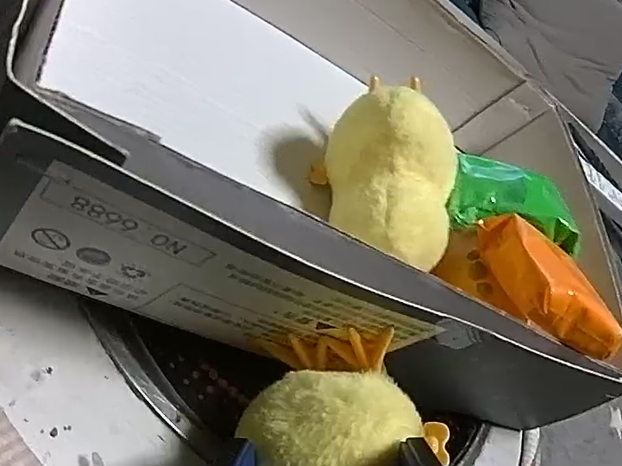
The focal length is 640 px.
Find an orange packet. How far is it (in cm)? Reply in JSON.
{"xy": [548, 290], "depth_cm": 20.6}
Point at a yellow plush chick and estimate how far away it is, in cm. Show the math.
Pixel: (390, 166)
Edge pixels: (331, 131), (451, 190)
Span in pixels = sqrt((451 - 331)^2 + (190 - 131)^2) = 134 px
Actual span ≈ 5.3 cm
Depth = focal length * actual span / span in pixels = 640 * 5.3 / 134 = 25.3 cm
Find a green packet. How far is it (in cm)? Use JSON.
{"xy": [490, 189], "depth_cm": 26.2}
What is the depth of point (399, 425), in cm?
15.6
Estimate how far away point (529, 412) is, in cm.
27.6
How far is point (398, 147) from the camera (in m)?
0.233
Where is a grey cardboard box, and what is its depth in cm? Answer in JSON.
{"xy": [197, 14], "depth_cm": 26.5}
